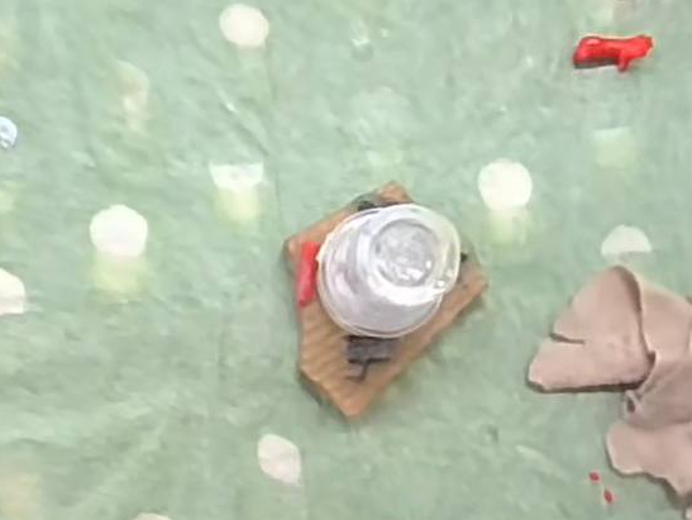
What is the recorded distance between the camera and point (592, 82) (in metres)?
0.307

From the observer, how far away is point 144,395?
0.269 m

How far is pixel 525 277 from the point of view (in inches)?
11.57

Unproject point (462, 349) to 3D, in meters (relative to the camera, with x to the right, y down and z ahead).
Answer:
(0.037, 0.029, 0.286)

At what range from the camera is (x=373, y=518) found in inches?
10.76

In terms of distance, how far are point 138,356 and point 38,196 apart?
6.0 cm

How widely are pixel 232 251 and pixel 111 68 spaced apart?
0.071 metres

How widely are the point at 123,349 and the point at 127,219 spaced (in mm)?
42

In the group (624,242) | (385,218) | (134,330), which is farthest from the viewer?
(624,242)

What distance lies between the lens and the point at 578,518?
0.932 feet

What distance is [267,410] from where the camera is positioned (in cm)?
27.4

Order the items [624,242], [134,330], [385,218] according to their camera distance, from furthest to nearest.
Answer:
[624,242] → [134,330] → [385,218]

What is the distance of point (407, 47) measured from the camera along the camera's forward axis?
300 mm

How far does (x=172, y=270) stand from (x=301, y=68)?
0.079 meters

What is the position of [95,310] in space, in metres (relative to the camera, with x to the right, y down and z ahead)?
(-0.079, 0.016, 0.270)

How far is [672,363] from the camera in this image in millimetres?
278

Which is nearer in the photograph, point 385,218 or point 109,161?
point 385,218

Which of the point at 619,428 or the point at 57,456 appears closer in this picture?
the point at 57,456

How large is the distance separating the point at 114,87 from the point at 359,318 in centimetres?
10.9

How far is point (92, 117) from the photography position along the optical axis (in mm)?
280

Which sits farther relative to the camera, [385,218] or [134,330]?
[134,330]

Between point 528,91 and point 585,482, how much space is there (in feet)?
0.424

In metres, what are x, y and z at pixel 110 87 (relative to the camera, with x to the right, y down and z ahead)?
(-0.077, -0.055, 0.283)
